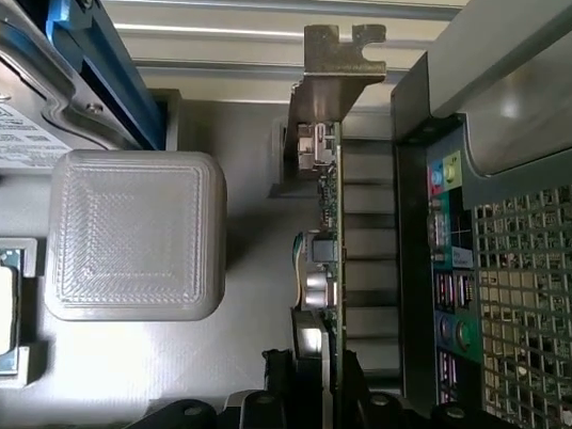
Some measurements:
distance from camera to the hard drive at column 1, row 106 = 109 millimeters
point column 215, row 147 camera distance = 216 millimeters
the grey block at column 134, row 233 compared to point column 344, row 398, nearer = The grey block at column 134, row 233
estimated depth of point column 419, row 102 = 185 millimeters
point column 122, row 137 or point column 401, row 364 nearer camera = Point column 122, row 137
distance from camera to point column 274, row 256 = 212 millimeters
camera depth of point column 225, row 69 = 224 millimeters
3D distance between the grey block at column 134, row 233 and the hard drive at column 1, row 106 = 73 millimeters
